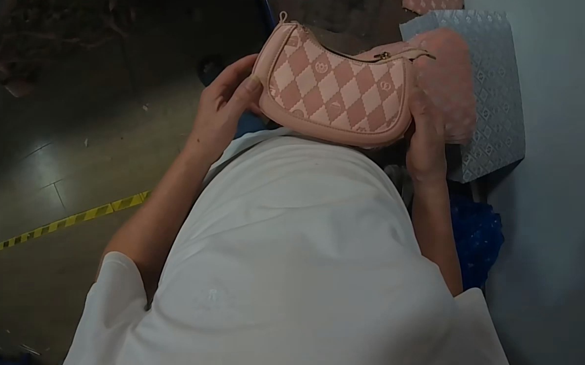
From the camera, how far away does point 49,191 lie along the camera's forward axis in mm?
1272

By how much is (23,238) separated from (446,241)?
2.142m

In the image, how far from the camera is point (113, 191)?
130.9cm

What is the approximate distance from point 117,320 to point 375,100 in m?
0.349

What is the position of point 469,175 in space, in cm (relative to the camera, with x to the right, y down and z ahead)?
(45.8, -2.1, 67.8)

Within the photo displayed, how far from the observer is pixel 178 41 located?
3.687ft

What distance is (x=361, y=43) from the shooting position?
73.6 centimetres

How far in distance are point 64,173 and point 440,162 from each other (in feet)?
5.333

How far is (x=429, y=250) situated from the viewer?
366mm

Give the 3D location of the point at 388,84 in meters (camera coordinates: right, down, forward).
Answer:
(0.116, -0.116, 0.335)

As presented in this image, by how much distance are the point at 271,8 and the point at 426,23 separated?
1.285 feet

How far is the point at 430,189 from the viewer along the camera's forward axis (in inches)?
14.10

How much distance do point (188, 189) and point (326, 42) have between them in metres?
0.567

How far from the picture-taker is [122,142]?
121.3cm

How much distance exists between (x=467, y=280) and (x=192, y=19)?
140.2cm

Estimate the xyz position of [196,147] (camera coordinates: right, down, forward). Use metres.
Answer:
(-0.113, -0.042, 0.344)

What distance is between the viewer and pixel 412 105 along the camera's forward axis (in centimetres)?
33.9

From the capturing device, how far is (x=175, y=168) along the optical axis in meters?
0.344
